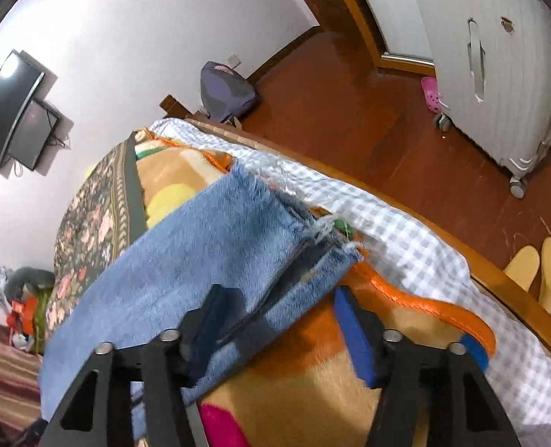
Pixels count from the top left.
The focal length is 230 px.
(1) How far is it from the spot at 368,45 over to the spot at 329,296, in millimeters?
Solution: Roughly 1196 mm
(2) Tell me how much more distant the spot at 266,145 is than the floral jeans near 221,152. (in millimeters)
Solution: No floral jeans in this image
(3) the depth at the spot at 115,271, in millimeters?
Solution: Roughly 161 mm
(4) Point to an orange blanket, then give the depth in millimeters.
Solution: 324,391, 87 mm
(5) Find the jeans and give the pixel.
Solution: 210,240
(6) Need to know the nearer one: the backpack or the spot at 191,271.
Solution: The spot at 191,271
